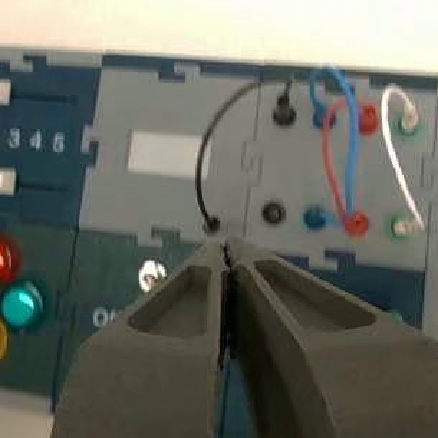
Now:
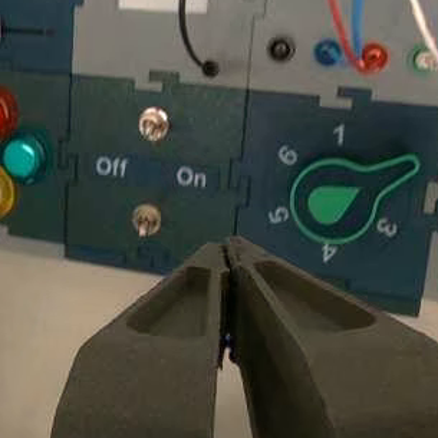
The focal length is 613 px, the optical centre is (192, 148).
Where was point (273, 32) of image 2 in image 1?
[266, 197]
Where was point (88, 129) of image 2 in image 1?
[88, 281]
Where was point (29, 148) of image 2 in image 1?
[28, 297]
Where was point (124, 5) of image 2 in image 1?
[133, 167]
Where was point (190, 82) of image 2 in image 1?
[189, 240]
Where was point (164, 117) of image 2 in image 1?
[162, 271]
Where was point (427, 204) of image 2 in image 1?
hidden
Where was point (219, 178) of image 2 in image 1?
hidden
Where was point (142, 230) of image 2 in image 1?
hidden
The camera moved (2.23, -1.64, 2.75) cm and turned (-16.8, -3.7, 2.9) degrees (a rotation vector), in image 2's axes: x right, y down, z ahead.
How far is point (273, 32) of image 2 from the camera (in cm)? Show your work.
In image 1: (266, 197)
Lens distortion: small
Without the rotation = (266, 197) rotated by (16.8, 3.7, -2.9) degrees = (307, 10)
Disparity in x = 307 − 273 = 34 px
Pixels from centre = 307 − 192 = 115 px
Depth = (focal length × move right − pixels from centre × move ahead) ÷ disparity = (613 × 2.23 − 115 × 2.75) ÷ 34 = (1366.99 − 316.25) ÷ 34 = 1050.74 ÷ 34 = 30.9 cm
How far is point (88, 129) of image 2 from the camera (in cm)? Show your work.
In image 1: (88, 281)
Lens distortion: small
Without the rotation = (88, 281) rotated by (16.8, 3.7, -2.9) degrees = (132, 103)
Disparity in x = 132 − 88 = 44 px
Pixels from centre = 132 − 192 = -60 px
Depth = (focal length × move right − pixels from centre × move ahead) ÷ disparity = (613 × 2.23 − (-60) × 2.75) ÷ 44 = (1366.99 − (-165)) ÷ 44 = 1531.99 ÷ 44 = 34.8 cm
